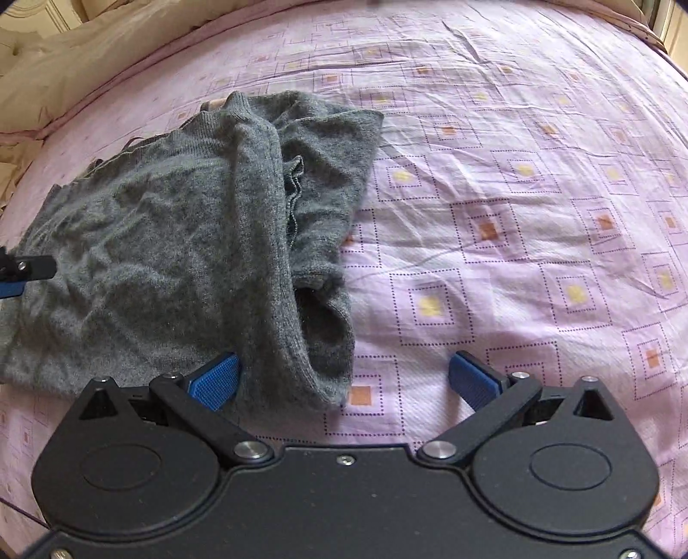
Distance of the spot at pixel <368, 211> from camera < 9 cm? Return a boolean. False
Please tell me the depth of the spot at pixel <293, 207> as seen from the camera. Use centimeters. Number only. 17.7
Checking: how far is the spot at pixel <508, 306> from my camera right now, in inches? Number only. 5.7
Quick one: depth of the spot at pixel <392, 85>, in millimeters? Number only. 233
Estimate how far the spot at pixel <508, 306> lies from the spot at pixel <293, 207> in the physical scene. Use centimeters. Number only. 12.8
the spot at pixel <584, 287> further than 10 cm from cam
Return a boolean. True
